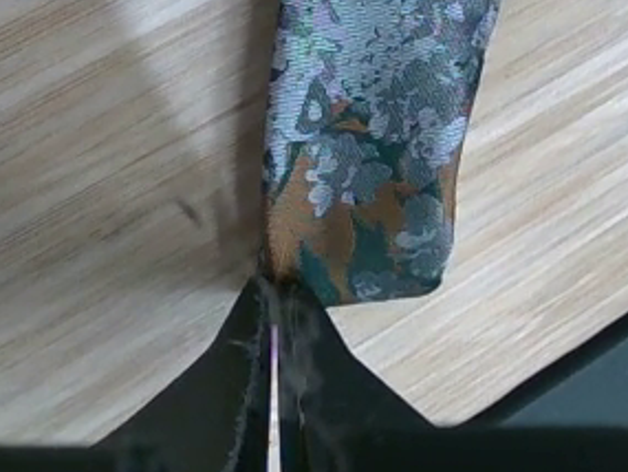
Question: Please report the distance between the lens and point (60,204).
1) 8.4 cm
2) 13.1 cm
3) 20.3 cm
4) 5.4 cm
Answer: 2

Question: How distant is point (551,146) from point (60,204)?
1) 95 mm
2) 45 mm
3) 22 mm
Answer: 1

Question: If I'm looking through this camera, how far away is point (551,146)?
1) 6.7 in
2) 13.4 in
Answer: 1

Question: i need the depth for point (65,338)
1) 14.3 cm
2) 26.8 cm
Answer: 1

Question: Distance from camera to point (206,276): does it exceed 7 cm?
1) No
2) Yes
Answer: 2

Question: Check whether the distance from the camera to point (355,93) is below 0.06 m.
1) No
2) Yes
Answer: 1

